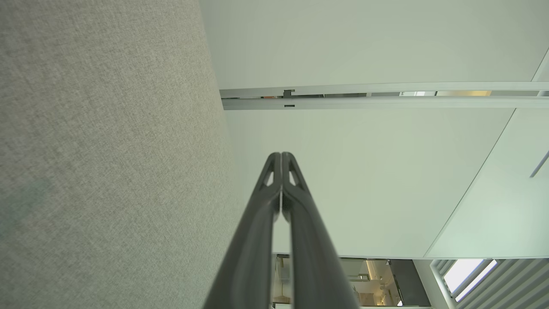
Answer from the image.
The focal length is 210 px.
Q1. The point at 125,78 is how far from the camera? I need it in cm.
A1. The point at 125,78 sits about 17.2 cm away.

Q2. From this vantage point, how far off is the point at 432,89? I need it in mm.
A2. Looks like 647 mm.

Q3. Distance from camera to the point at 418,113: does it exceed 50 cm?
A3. Yes.

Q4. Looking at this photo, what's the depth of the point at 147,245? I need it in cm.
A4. That's 19.5 cm.

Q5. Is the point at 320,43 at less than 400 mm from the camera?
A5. No.

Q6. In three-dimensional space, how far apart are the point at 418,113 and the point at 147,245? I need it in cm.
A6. About 81.5 cm, straight-line.

